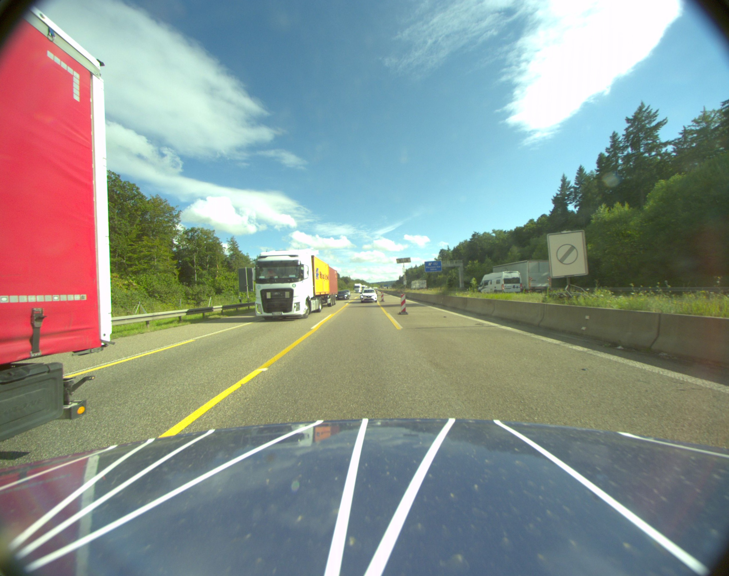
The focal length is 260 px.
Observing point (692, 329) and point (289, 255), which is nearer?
point (692, 329)

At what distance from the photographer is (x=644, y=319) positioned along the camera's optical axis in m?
5.76

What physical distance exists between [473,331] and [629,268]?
33.5 metres

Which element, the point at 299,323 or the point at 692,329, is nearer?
the point at 692,329

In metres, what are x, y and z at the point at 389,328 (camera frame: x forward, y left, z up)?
(10.43, -0.98, -1.55)

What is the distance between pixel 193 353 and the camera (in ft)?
23.8

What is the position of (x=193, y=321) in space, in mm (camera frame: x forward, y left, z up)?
(14817, 9949, -1784)

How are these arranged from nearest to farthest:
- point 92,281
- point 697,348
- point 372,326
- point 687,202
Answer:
point 92,281
point 697,348
point 372,326
point 687,202

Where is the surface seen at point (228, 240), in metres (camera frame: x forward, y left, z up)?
(70.04, 37.68, 13.67)

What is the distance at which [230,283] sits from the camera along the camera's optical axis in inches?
1455

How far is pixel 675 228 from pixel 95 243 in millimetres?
34913

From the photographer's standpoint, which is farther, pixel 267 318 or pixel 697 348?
pixel 267 318

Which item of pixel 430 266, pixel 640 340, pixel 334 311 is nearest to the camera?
pixel 640 340

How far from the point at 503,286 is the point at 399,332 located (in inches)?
815

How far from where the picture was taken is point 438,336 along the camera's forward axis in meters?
8.61

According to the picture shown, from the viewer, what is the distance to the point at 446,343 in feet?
24.4

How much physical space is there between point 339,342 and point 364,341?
0.81 m

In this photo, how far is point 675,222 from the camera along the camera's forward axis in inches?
878

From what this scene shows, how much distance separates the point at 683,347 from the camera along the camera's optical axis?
5.02 m

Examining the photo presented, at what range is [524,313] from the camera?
1014 centimetres

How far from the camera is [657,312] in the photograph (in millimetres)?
5739

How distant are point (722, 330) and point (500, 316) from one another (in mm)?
7293

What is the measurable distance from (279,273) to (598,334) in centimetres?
1421
